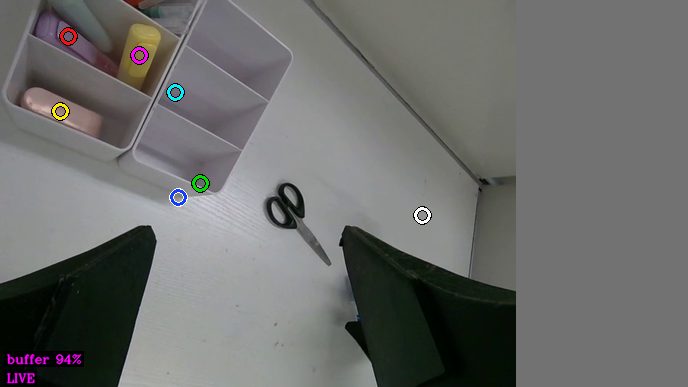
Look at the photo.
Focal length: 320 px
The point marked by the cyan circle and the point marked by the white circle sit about 22.8 inches from each other.
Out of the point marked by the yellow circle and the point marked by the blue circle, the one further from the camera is the point marked by the blue circle.
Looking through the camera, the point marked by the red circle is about 9.3 inches away.
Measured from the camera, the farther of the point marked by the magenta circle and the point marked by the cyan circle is the point marked by the cyan circle.
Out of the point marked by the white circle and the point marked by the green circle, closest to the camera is the point marked by the green circle.
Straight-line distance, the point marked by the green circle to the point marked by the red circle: 7.1 inches.
